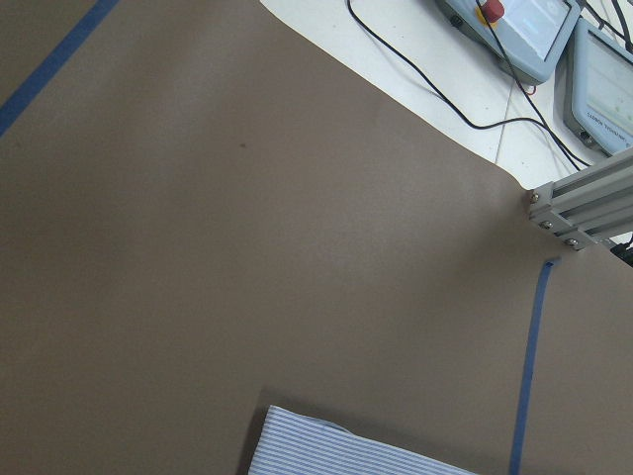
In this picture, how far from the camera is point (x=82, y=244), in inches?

It's roughly 9.9in from the lens.

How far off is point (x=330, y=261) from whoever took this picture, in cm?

Close to 31.5cm.

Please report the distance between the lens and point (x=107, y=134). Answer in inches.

I'd say 10.8in.

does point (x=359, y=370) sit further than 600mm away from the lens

no

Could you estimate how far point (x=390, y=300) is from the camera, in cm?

32.6cm.

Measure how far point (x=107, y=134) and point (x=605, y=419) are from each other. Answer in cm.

About 44.0cm.

